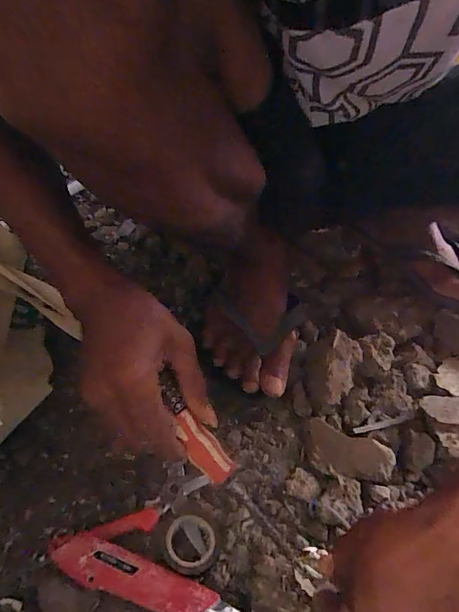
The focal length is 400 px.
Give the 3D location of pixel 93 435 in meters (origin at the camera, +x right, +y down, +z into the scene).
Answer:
(-0.147, 0.139, 0.431)

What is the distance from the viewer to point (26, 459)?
415 mm

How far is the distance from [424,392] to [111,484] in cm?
34.3

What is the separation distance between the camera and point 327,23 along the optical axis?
0.693 ft

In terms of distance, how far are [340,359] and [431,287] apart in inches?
7.33

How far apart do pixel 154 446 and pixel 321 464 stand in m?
0.171

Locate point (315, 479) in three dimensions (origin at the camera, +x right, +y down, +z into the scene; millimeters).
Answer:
(83, 169, 391)

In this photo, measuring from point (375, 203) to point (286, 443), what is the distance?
1.231 feet

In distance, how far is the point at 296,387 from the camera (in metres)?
0.446

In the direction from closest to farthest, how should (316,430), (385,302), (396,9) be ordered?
1. (396,9)
2. (316,430)
3. (385,302)

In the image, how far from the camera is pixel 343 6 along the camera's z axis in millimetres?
203

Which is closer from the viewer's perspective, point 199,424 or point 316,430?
point 199,424

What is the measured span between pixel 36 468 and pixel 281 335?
11.35 inches

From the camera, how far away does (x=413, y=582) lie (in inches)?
7.97

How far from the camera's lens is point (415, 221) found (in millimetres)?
553

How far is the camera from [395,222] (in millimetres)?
573

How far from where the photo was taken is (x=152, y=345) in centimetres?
30.0

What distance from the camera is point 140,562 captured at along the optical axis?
1.055 ft

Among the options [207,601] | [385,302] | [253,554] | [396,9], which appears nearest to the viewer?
[396,9]

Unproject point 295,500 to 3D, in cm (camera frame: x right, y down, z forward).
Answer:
(6.1, 18.1, 37.4)

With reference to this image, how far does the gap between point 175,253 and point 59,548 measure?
1.316 feet

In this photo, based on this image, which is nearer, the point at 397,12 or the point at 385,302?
the point at 397,12
